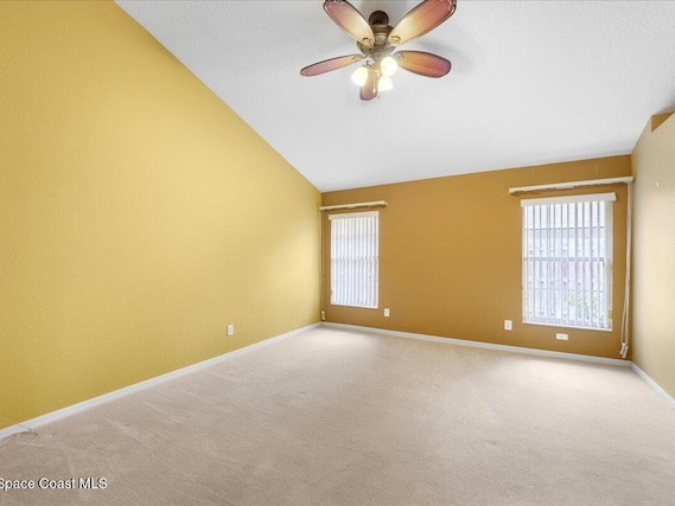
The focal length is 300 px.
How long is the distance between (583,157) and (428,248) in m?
2.05

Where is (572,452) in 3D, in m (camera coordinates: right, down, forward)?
(1.47, 1.25, 1.96)

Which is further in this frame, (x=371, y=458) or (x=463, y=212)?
(x=463, y=212)

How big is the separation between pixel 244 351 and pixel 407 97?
11.4 feet

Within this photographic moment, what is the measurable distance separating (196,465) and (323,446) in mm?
766

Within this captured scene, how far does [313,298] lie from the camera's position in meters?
5.21

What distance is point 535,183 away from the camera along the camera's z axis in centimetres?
392

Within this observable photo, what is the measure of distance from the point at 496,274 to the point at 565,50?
253 cm

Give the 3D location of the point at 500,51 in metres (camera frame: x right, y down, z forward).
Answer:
(1.29, -1.61, 2.48)

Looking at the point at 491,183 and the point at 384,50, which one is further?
the point at 491,183

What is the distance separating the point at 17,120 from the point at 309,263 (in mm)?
3695

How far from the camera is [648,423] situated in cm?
233

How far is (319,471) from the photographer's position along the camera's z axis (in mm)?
1733

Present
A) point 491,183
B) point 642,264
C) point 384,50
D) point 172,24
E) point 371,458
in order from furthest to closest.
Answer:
point 491,183
point 642,264
point 172,24
point 384,50
point 371,458

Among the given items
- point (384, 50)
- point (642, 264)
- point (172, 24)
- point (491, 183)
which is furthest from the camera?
point (491, 183)

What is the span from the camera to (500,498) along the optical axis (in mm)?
1576

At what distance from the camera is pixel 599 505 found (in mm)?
1543

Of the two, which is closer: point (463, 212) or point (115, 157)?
point (115, 157)

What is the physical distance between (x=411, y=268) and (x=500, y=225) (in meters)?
1.32

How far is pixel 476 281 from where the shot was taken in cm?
421

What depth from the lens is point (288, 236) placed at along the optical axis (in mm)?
4622

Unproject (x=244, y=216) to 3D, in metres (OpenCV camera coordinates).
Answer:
(-1.20, -0.47, 3.86)

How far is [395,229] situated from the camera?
188 inches
